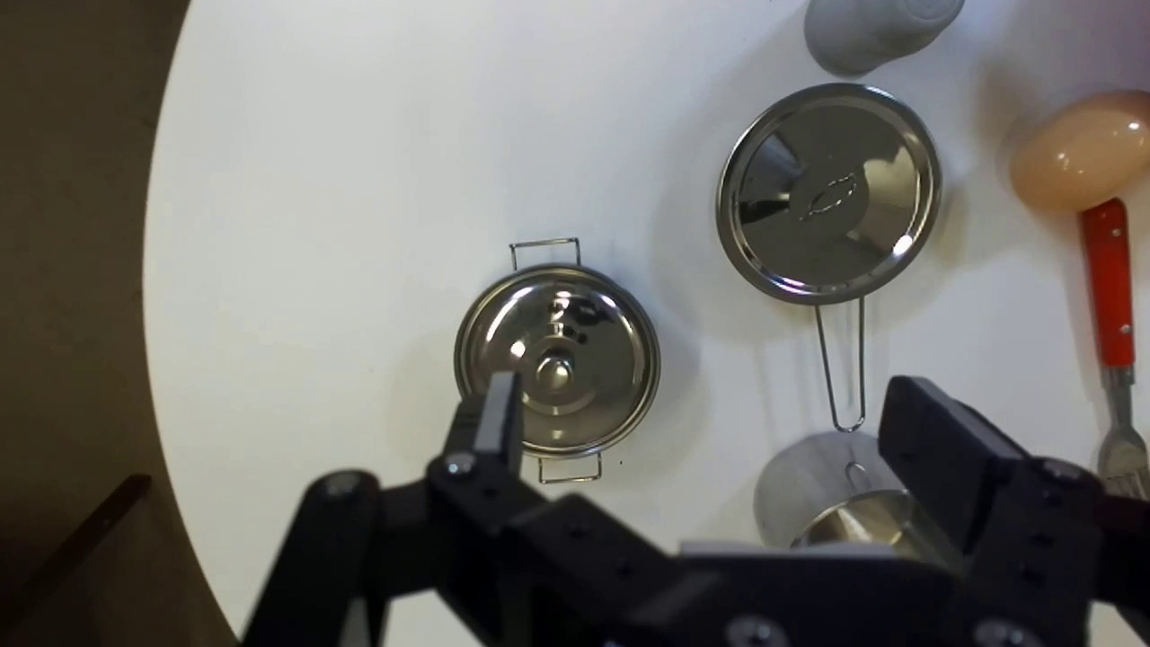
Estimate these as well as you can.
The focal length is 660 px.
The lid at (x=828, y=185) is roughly 9.5 centimeters across.
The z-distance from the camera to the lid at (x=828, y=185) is 29.5 centimeters.
